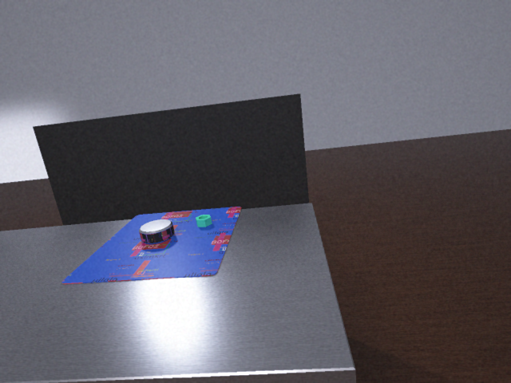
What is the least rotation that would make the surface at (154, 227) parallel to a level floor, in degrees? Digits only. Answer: 1
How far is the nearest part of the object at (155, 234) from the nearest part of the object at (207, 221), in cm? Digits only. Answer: 6.3
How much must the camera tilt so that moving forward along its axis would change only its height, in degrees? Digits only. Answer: 73
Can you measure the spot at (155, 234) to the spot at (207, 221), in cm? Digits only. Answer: 14.3
